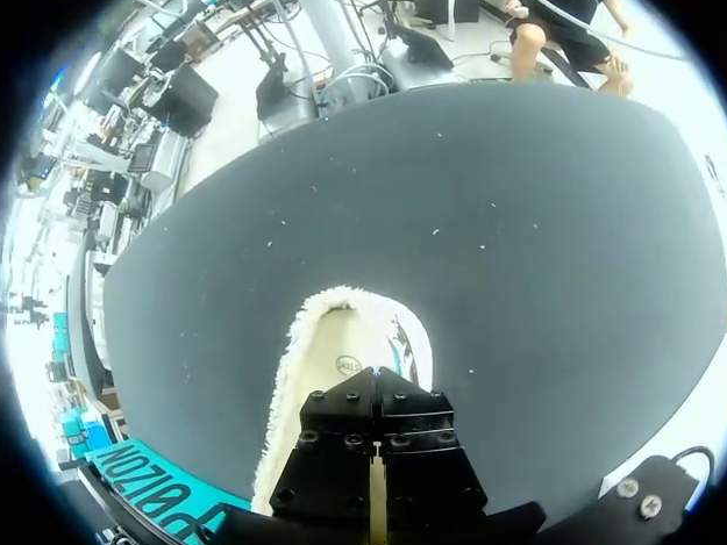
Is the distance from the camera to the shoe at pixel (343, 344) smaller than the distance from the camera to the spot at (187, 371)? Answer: yes
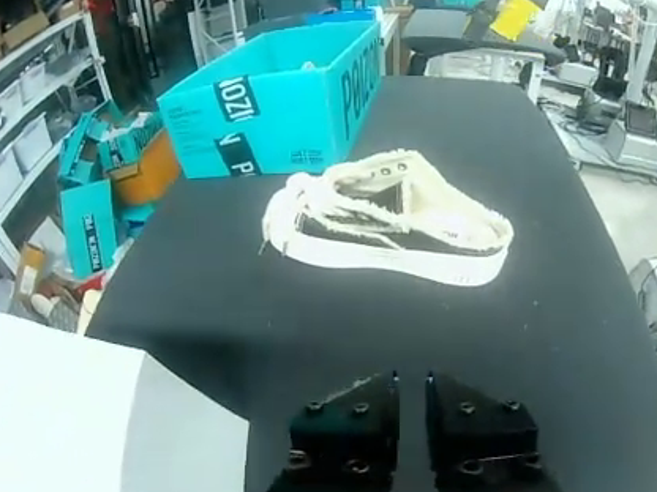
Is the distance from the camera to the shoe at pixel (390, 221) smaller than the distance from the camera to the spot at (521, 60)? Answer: yes
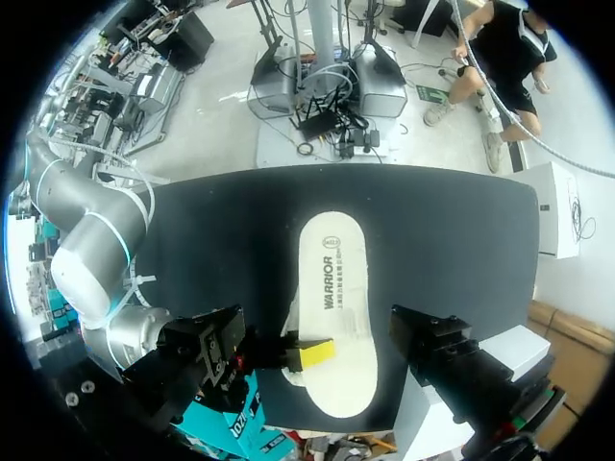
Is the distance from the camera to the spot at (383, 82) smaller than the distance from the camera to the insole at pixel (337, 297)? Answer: no
